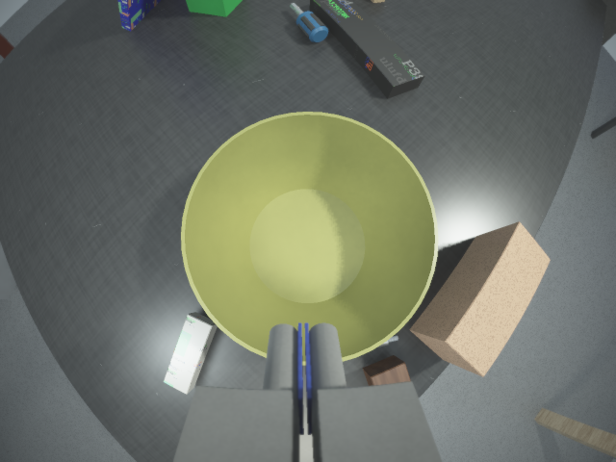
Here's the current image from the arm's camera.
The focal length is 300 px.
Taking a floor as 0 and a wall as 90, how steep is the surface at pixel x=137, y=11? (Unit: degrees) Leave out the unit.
66
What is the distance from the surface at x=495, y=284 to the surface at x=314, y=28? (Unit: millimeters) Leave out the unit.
327
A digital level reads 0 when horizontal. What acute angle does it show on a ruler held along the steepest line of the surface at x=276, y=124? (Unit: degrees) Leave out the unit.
77
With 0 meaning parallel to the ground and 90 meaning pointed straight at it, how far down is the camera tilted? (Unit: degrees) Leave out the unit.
79
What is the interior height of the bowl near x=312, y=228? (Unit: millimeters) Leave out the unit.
73
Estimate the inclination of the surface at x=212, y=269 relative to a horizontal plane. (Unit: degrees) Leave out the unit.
66
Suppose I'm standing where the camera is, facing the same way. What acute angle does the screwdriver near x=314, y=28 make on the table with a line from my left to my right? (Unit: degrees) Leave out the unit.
62
